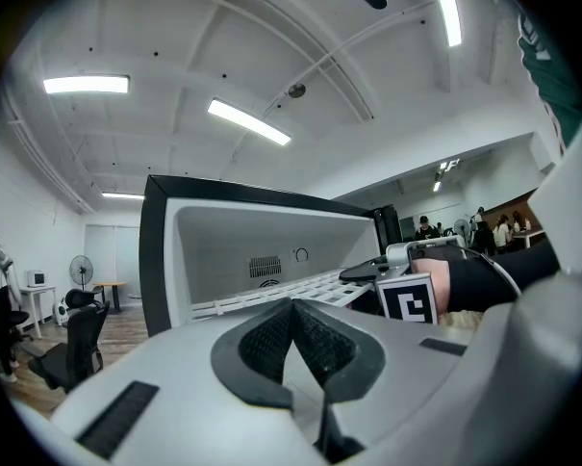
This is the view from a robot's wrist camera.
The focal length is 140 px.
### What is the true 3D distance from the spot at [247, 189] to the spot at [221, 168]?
approximately 4273mm

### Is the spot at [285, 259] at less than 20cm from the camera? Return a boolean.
false

